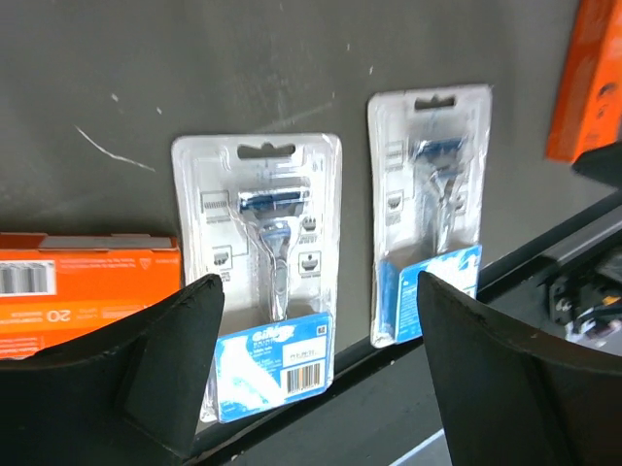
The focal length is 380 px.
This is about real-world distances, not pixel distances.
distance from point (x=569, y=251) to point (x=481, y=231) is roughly 13.2cm
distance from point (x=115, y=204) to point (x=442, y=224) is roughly 22.1cm
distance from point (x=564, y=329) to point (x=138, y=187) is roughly 45.3cm
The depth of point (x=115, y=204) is 20.6cm.
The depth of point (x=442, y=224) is 28.6cm.
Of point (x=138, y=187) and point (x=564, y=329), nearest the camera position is point (x=138, y=187).
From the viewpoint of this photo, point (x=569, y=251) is 38.5cm away.
